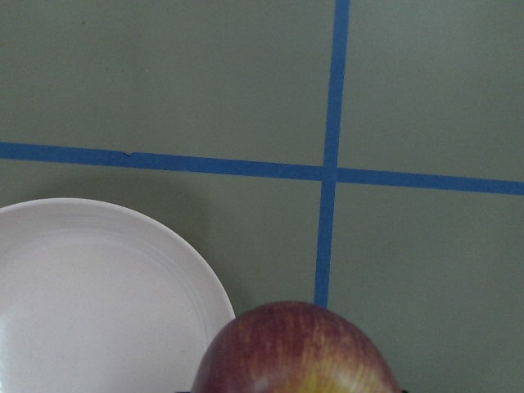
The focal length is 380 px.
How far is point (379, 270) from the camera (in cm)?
26.9
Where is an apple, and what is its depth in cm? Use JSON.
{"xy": [284, 347], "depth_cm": 14.2}
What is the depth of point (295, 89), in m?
0.254
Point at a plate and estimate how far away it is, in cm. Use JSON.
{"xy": [113, 306], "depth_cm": 24.0}
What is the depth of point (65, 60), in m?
0.233
